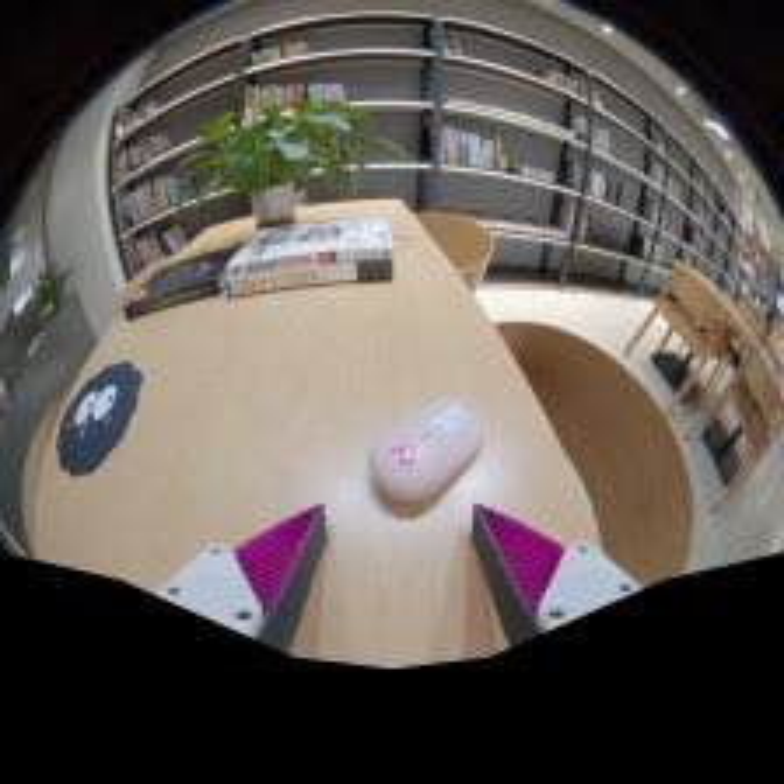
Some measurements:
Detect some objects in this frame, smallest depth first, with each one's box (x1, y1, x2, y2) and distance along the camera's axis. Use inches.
1. pink computer mouse: [371, 399, 483, 500], 8.2 in
2. wooden table: [35, 200, 598, 665], 10.7 in
3. wooden chair: [497, 322, 693, 584], 12.0 in
4. book: [228, 259, 392, 298], 16.9 in
5. book: [126, 248, 234, 318], 17.1 in
6. book: [228, 217, 396, 284], 17.4 in
7. wooden chair: [416, 214, 497, 290], 31.0 in

